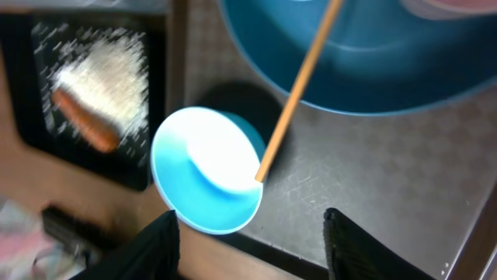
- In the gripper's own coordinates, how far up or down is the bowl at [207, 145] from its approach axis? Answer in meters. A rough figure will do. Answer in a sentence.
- The gripper's vertical error to the bowl at [207, 145], expressed in its own frame, is 0.05 meters down.
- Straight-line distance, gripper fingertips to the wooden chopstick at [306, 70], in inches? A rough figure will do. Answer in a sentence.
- Measured at the fingertips, my distance to the wooden chopstick at [306, 70] is 4 inches.
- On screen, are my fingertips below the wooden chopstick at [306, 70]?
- Yes.
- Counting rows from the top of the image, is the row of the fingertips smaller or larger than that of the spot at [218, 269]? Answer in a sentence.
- The row number is smaller for the fingertips.
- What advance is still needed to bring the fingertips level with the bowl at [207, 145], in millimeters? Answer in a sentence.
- The axial distance from the jaws to the bowl at [207, 145] is 172 millimeters.
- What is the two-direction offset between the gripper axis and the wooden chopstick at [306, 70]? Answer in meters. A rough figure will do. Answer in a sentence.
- To center the wooden chopstick at [306, 70] on the tool axis, the gripper moves 0.04 meters right and 0.04 meters up.
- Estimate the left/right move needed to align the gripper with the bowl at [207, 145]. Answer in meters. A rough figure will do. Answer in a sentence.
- The left-right offset of the bowl at [207, 145] with respect to the end effector is 0.04 meters left.
